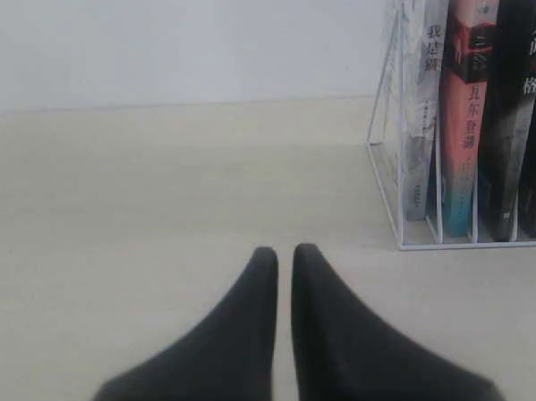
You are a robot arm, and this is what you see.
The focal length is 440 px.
How far to the left or right of where the gripper is pointing is the pink-and-teal-spined book located at x=467, y=111?
Right 13.6 cm.
How far to the left or right of where the gripper is pointing is the white-spined book located at x=422, y=102?
Right 10.9 cm.
Estimate how much forward motion is left before the fingertips draw even with the white-spined book located at x=422, y=102.
25.5 cm.
How much more forward travel do the fingers need to be level with the pink-and-teal-spined book located at x=467, y=111?
22.9 cm.
